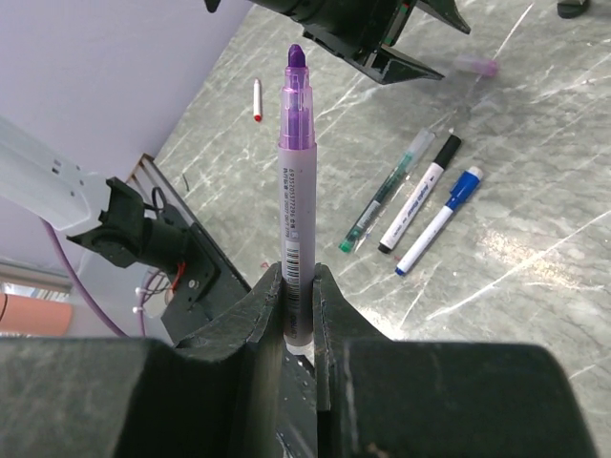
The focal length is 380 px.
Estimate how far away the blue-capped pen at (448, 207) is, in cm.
31.7
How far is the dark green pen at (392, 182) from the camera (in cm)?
36.5
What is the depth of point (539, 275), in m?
0.266
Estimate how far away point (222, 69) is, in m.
0.670
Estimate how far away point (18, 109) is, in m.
0.593
